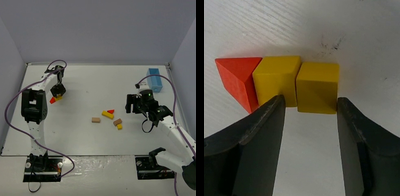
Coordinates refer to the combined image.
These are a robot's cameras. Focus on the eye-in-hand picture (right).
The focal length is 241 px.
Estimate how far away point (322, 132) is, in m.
0.192
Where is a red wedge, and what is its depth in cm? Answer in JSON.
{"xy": [239, 79], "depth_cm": 14.1}
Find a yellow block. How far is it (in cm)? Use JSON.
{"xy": [277, 79], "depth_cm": 14.1}
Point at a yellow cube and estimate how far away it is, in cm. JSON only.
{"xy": [318, 86], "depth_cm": 13.9}
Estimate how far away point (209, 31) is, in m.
0.157
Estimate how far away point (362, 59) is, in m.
0.158
